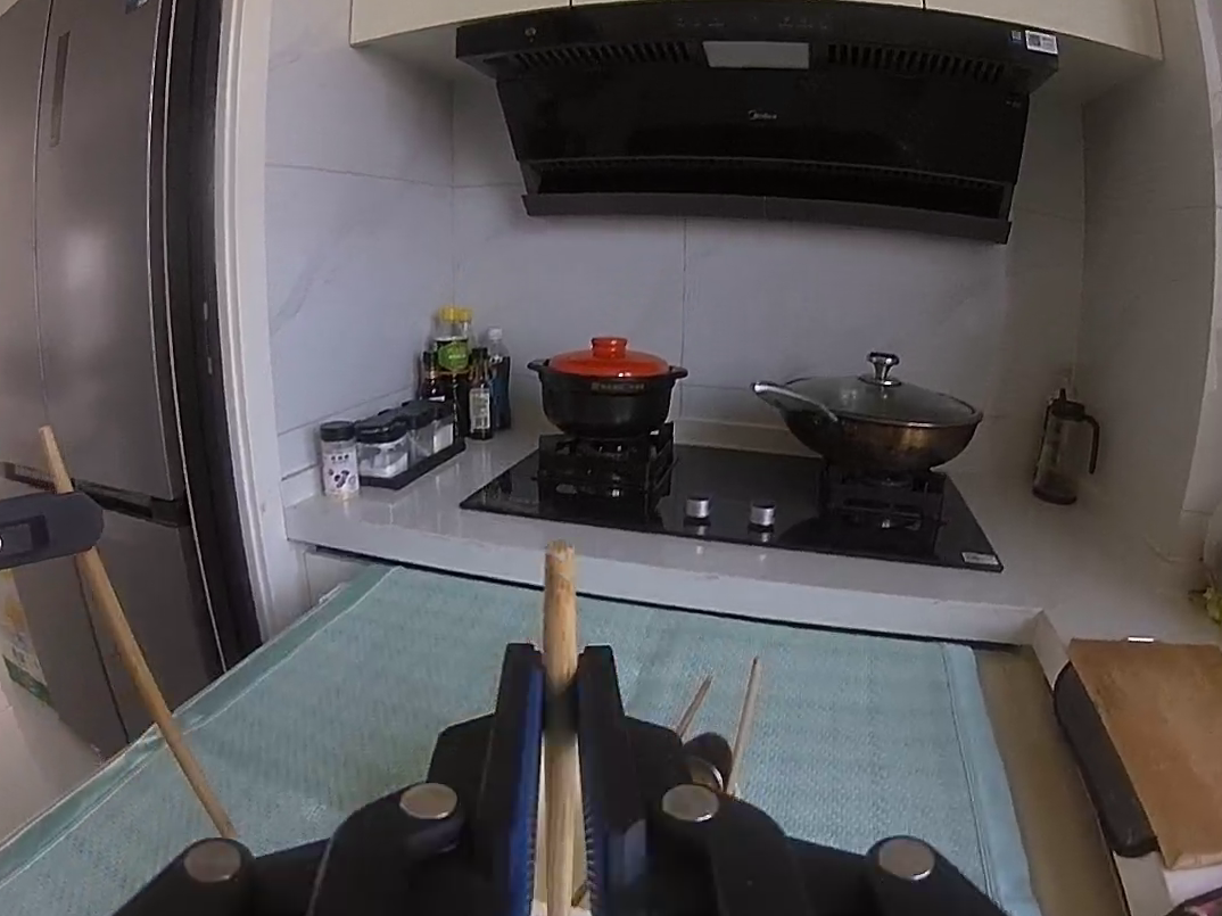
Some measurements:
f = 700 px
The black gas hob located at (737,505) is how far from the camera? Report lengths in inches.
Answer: ~38.3 in
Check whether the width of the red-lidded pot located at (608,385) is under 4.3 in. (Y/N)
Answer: N
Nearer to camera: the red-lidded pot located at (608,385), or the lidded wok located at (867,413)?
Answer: the lidded wok
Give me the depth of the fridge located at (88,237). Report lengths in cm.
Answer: ~93.2 cm
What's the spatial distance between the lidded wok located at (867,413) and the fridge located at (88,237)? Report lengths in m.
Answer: ~1.239 m
